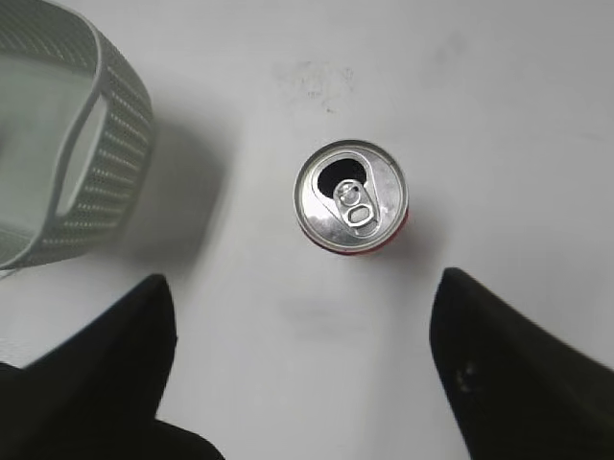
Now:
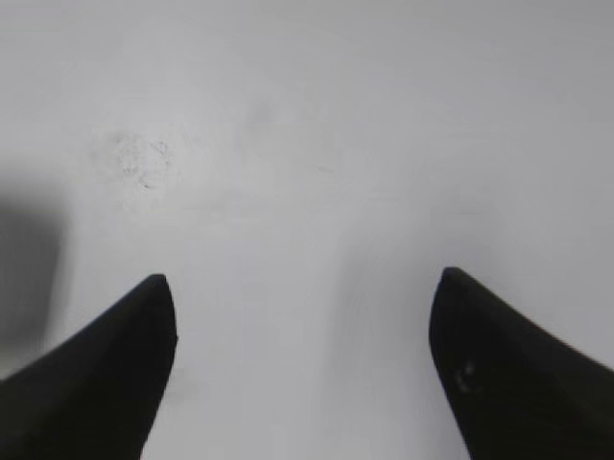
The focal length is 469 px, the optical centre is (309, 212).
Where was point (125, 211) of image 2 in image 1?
[303, 134]
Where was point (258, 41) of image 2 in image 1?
out of view
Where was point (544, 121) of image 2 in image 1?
out of view
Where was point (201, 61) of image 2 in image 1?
out of view
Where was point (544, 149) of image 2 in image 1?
out of view
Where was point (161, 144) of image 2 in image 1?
[348, 68]
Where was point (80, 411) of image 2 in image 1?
on the gripper
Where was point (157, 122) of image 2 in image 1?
[347, 46]
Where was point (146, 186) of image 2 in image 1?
[327, 111]
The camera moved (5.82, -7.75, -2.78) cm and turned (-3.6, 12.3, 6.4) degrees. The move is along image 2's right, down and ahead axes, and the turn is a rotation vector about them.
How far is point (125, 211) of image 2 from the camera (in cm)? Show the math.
In image 1: (303, 134)
Lens distortion: small
Corrected for the turn = (303, 134) rotated by (3.6, -12.3, -6.4) degrees = (189, 108)
Shift in y = 108 - 211 = -103 px
Pixels from centre = 108 - 212 = -104 px
Depth = (focal length · move down - pixels from centre · move ahead) / shift = (469 · (-7.75) - (-104) · (-2.78)) / (-103) = (-3634.75 - 289.12) / (-103) = -3923.87 / (-103) = 38.1 cm
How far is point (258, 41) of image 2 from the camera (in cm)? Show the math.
In image 1: out of view, so can't triangulate
Depth by eye ≈ 38.5 cm
